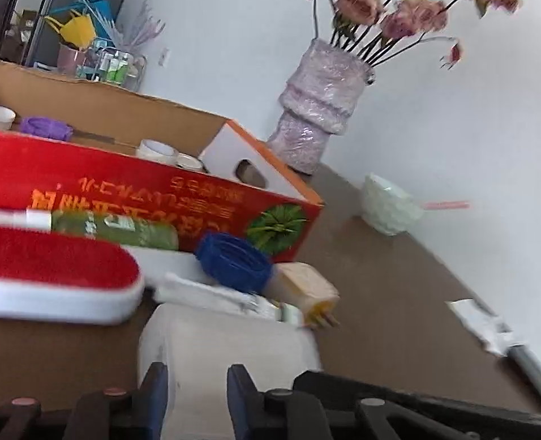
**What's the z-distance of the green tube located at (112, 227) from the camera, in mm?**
About 261 millimeters.

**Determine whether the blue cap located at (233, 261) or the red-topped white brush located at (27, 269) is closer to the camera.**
The red-topped white brush.

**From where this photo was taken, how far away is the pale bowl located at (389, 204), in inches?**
About 26.6 inches.

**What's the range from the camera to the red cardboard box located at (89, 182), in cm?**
About 26.2 centimeters.

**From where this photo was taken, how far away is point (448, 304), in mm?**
About 562 millimeters.

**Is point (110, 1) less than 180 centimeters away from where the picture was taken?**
No.

